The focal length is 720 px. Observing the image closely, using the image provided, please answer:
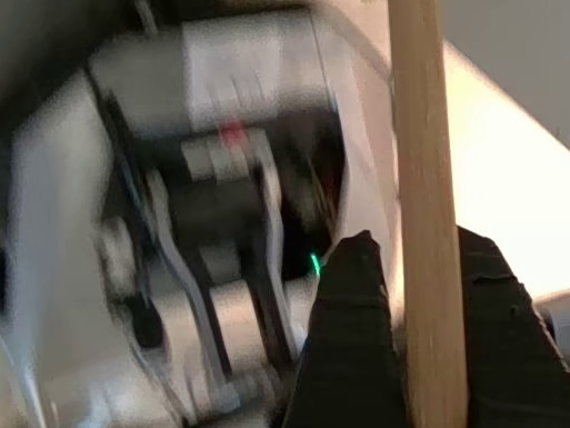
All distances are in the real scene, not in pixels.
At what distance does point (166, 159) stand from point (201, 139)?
0.04 meters

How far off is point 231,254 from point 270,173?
0.12m

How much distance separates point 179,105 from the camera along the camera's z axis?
0.78m

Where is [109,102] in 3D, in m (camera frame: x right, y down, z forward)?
(-0.171, -0.107, 0.747)

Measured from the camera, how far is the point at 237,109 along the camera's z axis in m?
0.81

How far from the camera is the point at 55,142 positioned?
74.7 cm

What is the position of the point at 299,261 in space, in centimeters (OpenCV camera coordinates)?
(2.0, 6.7, 99.4)

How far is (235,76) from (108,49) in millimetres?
129

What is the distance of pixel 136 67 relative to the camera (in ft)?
2.43

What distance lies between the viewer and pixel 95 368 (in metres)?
0.93

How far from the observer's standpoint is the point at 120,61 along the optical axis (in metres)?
0.73

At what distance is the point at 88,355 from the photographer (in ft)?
3.02

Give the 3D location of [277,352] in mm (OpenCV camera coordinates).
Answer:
(-11, 190, 981)

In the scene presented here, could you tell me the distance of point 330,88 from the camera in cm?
84.8

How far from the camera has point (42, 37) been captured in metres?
0.93
